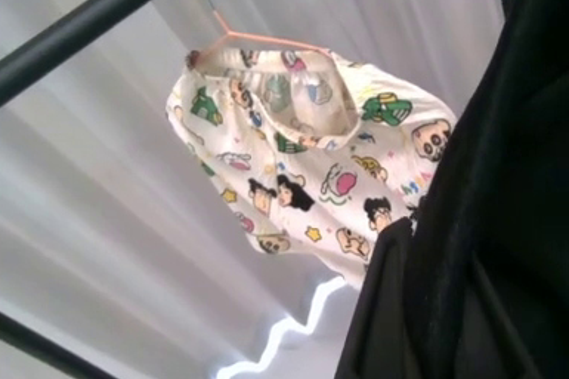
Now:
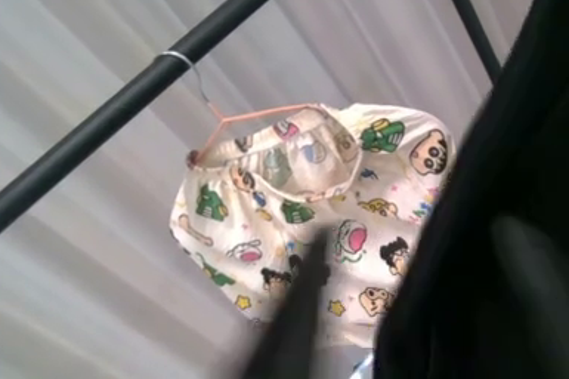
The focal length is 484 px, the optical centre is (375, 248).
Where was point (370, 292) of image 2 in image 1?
[347, 231]
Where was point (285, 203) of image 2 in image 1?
[279, 135]
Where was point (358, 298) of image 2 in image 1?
[335, 232]
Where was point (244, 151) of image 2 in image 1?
[248, 66]
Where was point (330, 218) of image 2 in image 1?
[322, 159]
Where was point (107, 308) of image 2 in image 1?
[61, 189]
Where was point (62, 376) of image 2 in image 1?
[9, 253]
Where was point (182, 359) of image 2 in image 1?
[137, 249]
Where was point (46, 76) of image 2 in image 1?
out of view
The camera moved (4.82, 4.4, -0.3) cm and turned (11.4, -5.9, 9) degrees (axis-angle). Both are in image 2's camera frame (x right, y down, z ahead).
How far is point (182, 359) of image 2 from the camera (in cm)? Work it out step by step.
In image 1: (137, 249)
Lens distortion: small
Corrected for the turn = (137, 249) rotated by (-11.4, 5.9, -9) degrees = (201, 377)
Disparity in x = 201 - 182 = 19 px
Pixels from centre = 201 - 375 = -174 px
Depth = (focal length * move right - pixels from centre * move ahead) / disparity = (484 * 4.82 - (-174) * (-0.3)) / 19 = (2332.88 - 52.2) / 19 = 2280.68 / 19 = 120.0 cm
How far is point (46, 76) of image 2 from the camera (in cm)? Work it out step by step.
In image 1: out of view, so can't triangulate
Depth by eye: about 86.5 cm
